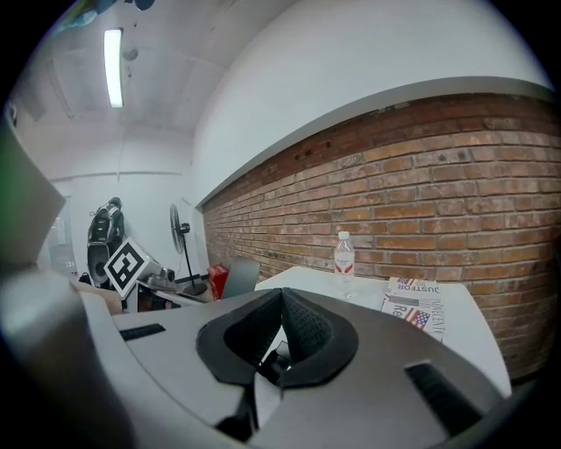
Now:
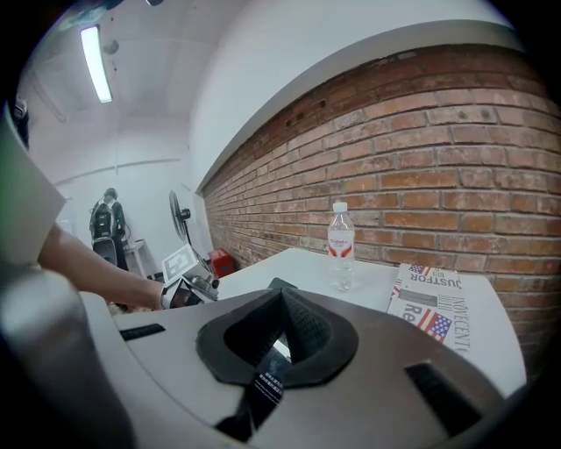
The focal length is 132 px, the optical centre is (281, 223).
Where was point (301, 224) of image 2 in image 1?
[305, 246]
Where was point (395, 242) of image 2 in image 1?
[385, 260]
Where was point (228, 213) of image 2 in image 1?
[230, 231]
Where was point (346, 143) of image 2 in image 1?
[346, 180]
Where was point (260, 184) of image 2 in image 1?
[267, 207]
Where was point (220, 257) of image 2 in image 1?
[220, 273]
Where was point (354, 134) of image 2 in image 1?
[353, 173]
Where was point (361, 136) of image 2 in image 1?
[359, 175]
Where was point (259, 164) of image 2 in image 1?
[267, 189]
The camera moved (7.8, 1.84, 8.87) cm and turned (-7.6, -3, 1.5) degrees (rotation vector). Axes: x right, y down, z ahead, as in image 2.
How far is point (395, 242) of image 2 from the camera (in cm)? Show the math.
In image 1: (385, 260)
Lens distortion: too large to triangulate
Depth by eye: about 34.1 cm
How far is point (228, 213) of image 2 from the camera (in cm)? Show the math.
In image 1: (230, 231)
Lens distortion: small
Without the rotation = (230, 231) rotated by (7.6, 3, -1.5) degrees = (238, 215)
Disparity in x = 238 - 228 = 10 px
Pixels from centre = 238 - 281 = -43 px
Depth = (focal length * move right - pixels from centre * move ahead) / disparity = (132 * 7.8 - (-43) * 8.87) / 10 = (1029.6 - (-381.41)) / 10 = 1411.01 / 10 = 141.1 cm
